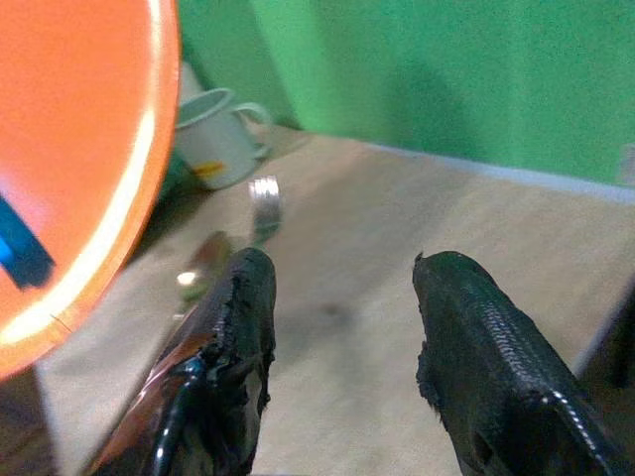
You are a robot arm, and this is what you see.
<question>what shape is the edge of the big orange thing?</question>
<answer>curved, like part of a circle</answer>
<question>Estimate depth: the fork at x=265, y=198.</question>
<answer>Roughly 0.362 meters</answer>
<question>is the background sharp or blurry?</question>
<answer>it's pretty blurry, with the gripper fingers looking sharper.</answer>
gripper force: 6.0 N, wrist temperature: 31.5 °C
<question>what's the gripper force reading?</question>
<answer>6.0 N</answer>
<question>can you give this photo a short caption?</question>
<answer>gripper reaching over a tabletop with tableware</answer>
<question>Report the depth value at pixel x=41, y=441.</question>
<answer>Roughly 0.252 meters</answer>
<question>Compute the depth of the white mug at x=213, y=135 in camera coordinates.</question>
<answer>Roughly 0.383 meters</answer>
